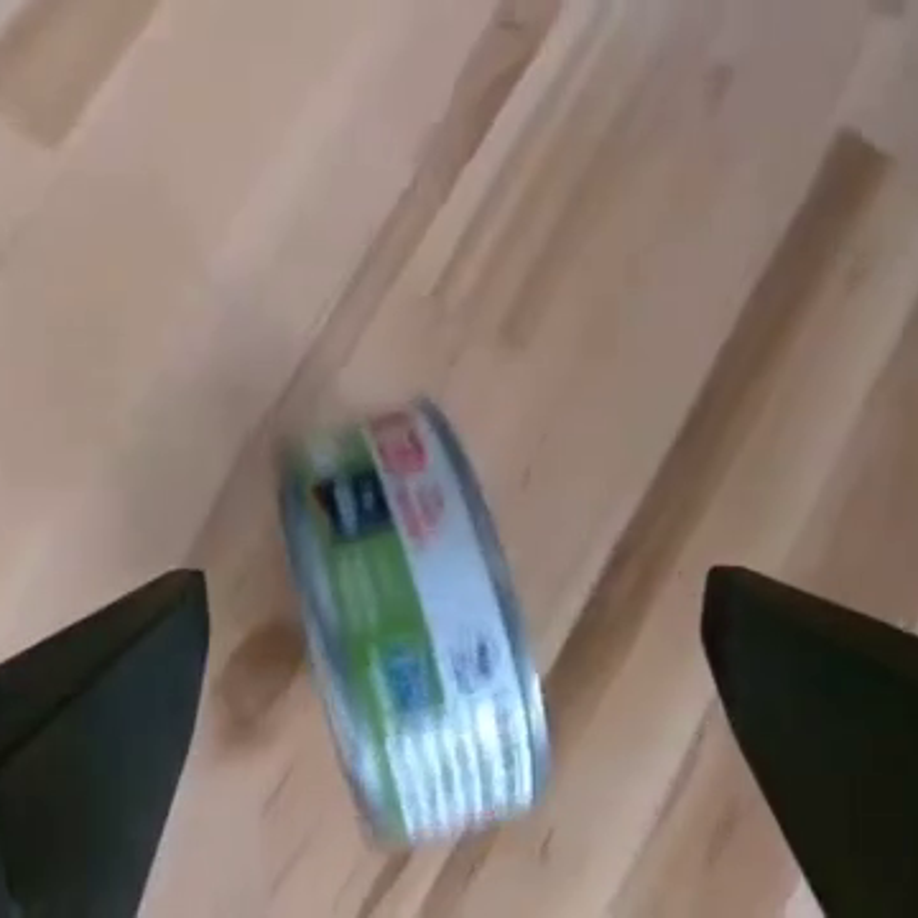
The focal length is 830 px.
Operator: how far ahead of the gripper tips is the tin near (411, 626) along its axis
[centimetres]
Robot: 2.9 cm
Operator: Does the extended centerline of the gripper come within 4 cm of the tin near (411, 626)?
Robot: yes
